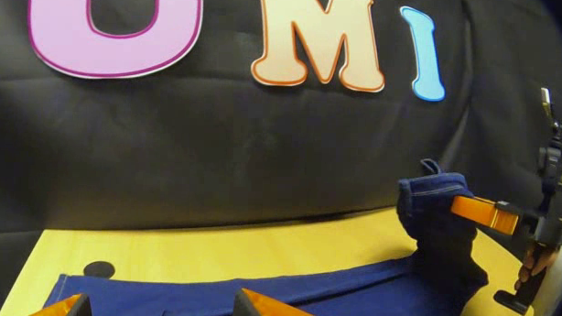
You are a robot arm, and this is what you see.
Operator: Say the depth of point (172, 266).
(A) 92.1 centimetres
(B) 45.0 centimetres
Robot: (B)
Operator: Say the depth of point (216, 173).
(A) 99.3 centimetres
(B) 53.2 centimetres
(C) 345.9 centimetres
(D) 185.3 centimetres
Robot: (B)
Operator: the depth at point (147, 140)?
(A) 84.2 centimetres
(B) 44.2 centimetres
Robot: (B)
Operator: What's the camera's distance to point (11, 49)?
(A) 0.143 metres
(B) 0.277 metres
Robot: (B)
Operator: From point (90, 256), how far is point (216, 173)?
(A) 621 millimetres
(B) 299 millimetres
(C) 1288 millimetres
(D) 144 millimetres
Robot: (B)
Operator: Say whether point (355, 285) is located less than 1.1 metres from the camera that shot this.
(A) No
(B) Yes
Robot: (B)
